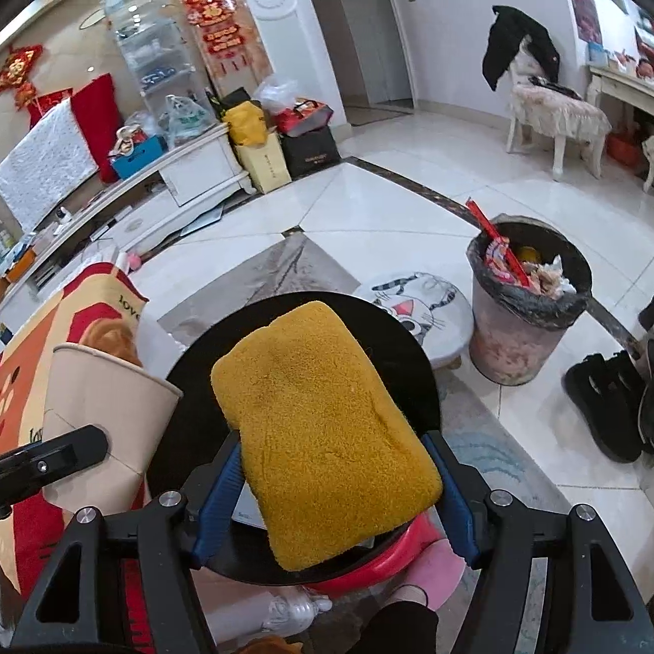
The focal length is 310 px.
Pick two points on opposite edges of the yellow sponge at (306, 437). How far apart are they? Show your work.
True size ~ 5.7 cm
Edge pixels: (244, 470), (389, 395)
Size in the image = sqrt((389 - 244)**2 + (470 - 395)**2) = 163 px
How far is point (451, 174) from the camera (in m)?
1.273
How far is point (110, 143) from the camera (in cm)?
113.1
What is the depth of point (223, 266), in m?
1.191
